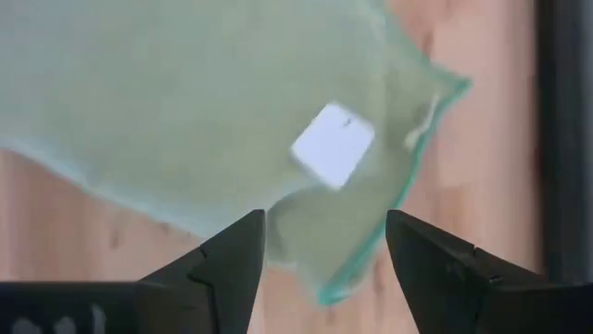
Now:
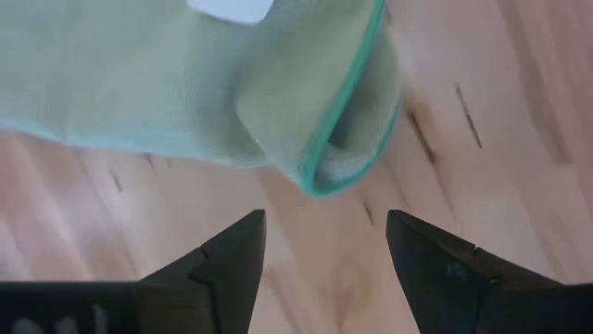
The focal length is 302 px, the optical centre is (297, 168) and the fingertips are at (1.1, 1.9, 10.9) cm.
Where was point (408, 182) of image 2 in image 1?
[359, 309]
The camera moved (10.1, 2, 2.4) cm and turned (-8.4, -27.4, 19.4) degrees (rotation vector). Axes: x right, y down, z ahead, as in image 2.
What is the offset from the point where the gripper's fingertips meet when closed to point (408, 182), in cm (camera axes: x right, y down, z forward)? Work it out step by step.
In image 1: (359, 309)
Lens distortion: small
Corrected for the turn = (359, 309) rotated by (8.4, 27.4, -19.4) degrees = (581, 228)
Disparity in x = 581 - 408 = 173 px
Pixels from centre = 581 - 297 = 284 px
Depth = (focal length * move right - pixels from centre * move ahead) / disparity = (302 * 10.1 - 284 * 2.4) / 173 = (3050.2 - 681.6) / 173 = 2368.6 / 173 = 13.7 cm
Right of the camera = (x - centre x) * depth / focal length = (408 - 297) * 13.7 / 302 = 5.0 cm
Down from the camera = (y - centre y) * depth / focal length = (182 - 168) * 13.7 / 302 = 0.6 cm
From the fingertips = (right, down, depth) - fingertips = (5.0, 0.6, 13.7) - (1.1, 1.9, 10.9) = (3.9, -1.3, 2.8) cm
Between the fingers? no
